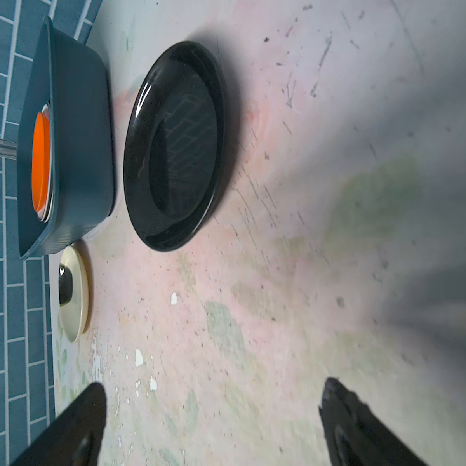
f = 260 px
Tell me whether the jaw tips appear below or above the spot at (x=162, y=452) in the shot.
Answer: The jaw tips appear above the spot at (x=162, y=452) in the shot.
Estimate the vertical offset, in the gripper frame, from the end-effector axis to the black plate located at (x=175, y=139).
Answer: Go 0.061 m up.
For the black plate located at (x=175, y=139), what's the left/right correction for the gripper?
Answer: I'd say 0.025 m left.
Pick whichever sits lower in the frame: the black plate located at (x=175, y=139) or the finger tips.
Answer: The finger tips are lower in the frame.
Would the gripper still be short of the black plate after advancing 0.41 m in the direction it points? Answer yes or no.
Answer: No.
